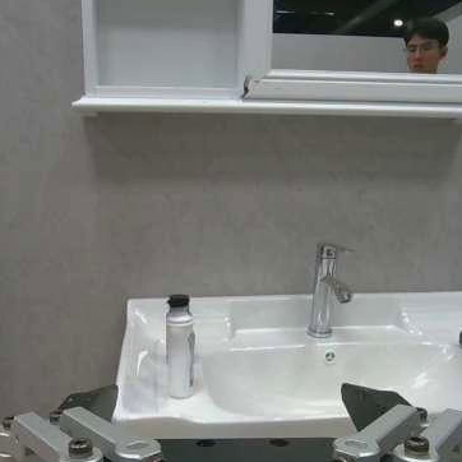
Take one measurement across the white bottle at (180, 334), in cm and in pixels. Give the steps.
True size ≈ 15.1 cm
Endpoints: (180, 295), (180, 397)
Size in the image = 397 - 295 = 102 px
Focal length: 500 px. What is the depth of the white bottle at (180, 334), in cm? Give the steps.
Distance from the camera = focal length * true size / size in the image = 500 * 15.1 / 102 = 74.0 cm
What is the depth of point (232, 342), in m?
1.010
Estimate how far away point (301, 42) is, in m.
0.915
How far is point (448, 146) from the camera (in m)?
1.066
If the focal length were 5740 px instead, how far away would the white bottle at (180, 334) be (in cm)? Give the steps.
Distance from the camera = focal length * true size / size in the image = 5740 * 15.1 / 102 = 849.7 cm
